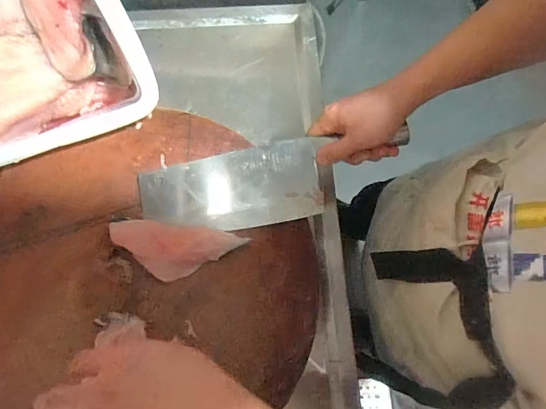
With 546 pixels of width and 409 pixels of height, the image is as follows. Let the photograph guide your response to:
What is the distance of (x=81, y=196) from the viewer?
490 mm

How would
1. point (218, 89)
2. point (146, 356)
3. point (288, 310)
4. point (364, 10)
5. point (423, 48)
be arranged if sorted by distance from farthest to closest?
point (364, 10), point (423, 48), point (218, 89), point (288, 310), point (146, 356)

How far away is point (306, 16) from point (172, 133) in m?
0.327

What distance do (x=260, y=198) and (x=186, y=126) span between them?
0.133 meters

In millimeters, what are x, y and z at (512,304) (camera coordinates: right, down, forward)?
(155, 64, 277)

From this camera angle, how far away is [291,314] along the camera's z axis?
466mm

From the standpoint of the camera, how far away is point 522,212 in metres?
0.280

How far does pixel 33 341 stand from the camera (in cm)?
45.2

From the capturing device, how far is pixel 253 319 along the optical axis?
463 mm

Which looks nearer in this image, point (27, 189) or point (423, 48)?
point (27, 189)

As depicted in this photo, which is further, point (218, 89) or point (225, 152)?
point (218, 89)

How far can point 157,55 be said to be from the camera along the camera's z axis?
2.098ft

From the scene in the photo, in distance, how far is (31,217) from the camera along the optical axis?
0.482m

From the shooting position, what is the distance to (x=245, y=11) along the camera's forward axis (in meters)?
0.666

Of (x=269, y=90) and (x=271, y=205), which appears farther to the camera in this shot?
(x=269, y=90)

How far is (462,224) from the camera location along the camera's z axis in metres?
0.389

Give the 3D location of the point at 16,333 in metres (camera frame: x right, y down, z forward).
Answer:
(-0.276, 0.137, 0.454)

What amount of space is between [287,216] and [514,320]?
256 mm

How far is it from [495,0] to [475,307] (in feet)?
0.933

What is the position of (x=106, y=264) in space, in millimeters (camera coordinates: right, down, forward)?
(-187, 66, 472)

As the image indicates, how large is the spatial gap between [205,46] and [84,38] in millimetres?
209

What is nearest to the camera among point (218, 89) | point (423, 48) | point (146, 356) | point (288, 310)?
point (146, 356)

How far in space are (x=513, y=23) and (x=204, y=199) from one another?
362 mm
